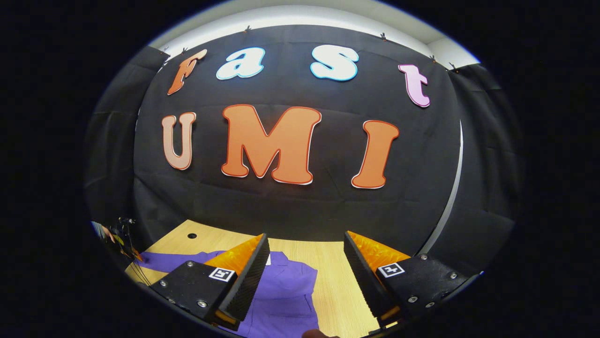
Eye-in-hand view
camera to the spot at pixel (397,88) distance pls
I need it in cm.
The spot at pixel (397,88) sits about 41.9 centimeters away.
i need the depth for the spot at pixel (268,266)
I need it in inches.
It's roughly 19.1 inches from the lens.
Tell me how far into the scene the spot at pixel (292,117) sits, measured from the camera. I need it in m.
That's 0.464 meters.
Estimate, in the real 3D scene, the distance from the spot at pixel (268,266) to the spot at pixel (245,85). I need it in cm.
Best guess: 79.2 centimeters.
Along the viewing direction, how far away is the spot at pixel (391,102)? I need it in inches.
Close to 17.4 inches.
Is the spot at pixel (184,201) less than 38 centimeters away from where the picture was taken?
no
